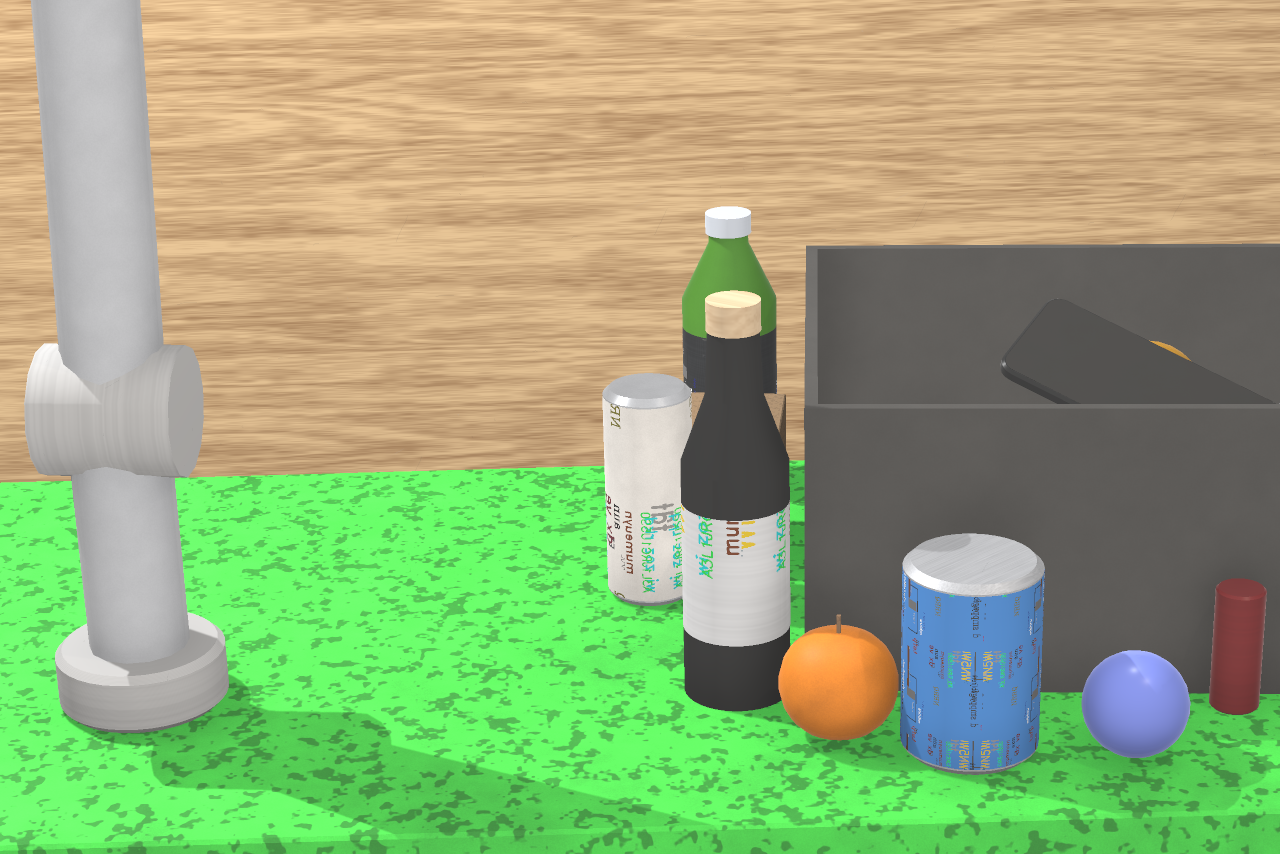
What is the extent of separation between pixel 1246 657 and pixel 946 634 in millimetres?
186

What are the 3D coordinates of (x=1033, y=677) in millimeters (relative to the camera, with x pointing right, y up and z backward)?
(206, -131, -1358)

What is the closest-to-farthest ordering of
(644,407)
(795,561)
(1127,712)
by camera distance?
(1127,712)
(644,407)
(795,561)

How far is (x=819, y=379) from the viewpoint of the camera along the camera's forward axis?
1.705 meters

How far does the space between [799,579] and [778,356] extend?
1.646 ft

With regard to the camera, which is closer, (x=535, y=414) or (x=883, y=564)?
(x=883, y=564)

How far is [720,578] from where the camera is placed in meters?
1.412

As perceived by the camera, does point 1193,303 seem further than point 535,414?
No

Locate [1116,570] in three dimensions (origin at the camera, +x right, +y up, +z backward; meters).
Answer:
(0.262, -0.079, -1.423)

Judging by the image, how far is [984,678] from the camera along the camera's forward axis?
1.341m

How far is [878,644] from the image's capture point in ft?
4.568

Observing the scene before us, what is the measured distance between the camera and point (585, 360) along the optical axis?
2.079 meters

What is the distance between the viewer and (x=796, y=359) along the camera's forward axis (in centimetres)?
208.2

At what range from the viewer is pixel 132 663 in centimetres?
143.5

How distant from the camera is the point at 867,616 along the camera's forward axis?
4.733 feet

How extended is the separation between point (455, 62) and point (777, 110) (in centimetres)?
25.1

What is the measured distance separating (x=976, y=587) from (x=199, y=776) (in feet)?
1.394
